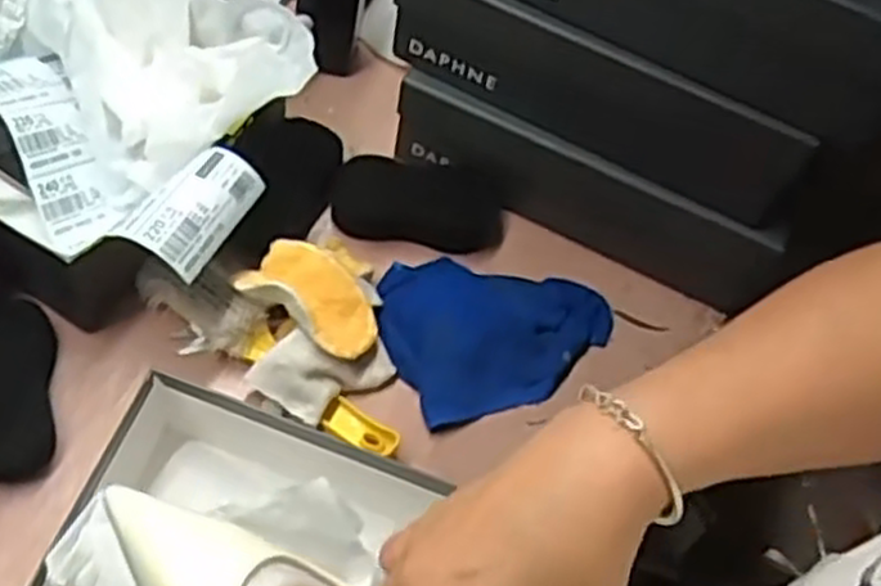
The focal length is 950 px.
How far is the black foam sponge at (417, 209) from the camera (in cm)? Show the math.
Endpoints: (330, 194), (504, 217)
Real span ≈ 14.2 cm
Span in the image = √((504 − 330)² + (217 − 194)²) = 176 px
Depth = focal length × real span / span in the image = 950 × 14.2 / 176 = 76.6 cm
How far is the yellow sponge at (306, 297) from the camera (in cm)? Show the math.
Endpoints: (262, 258), (378, 338)
Real span ≈ 10.2 cm
Span in the image = √((378 − 262)² + (338 − 258)²) = 141 px
Depth = focal length × real span / span in the image = 950 × 10.2 / 141 = 68.7 cm
